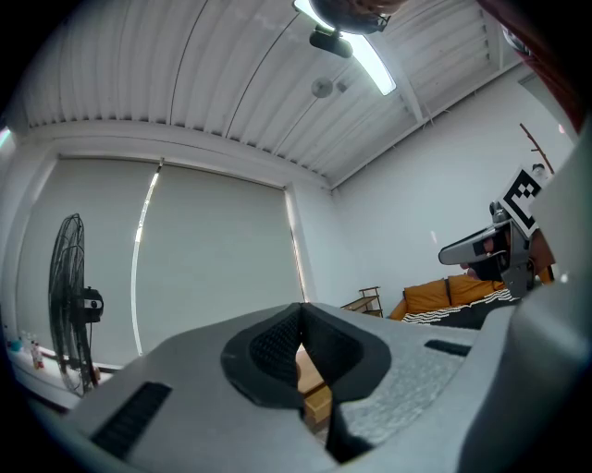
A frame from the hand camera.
Measure point <277, 212> to point <340, 116>, straight line. Give it in cm.
Answer: Close to 159 cm.
Quick sanity check: point <240, 205> more than 80 cm out from the camera? (Y/N)
Answer: Y
Depth estimate for point <277, 212>, please. Give it in cm.
Answer: The depth is 195 cm.
depth from camera for point <217, 287>
Give it in cm.
Answer: I'd estimate 113 cm.
Depth-wise, which is further back, point <253, 145> or point <189, 291>?
Answer: The farther one is point <253, 145>.
